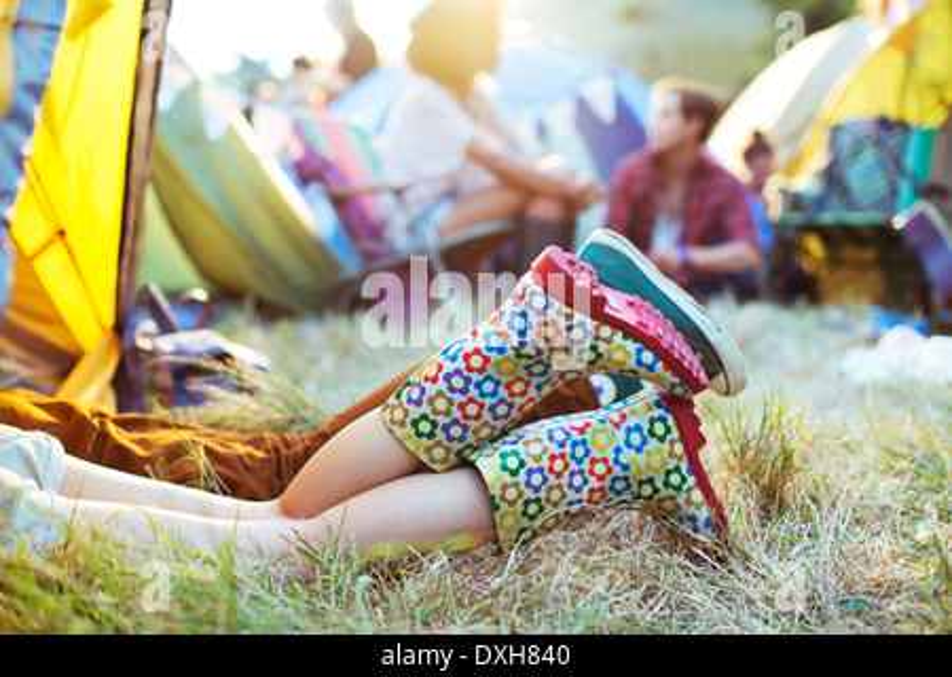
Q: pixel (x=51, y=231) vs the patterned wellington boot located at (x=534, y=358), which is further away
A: Pixel (x=51, y=231).
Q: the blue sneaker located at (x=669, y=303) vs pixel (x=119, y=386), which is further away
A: Pixel (x=119, y=386).
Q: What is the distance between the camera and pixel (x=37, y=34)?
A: 109 centimeters.
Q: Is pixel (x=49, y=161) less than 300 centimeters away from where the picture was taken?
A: Yes.
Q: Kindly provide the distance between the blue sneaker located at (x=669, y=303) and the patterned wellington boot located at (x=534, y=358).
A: 17 centimeters.
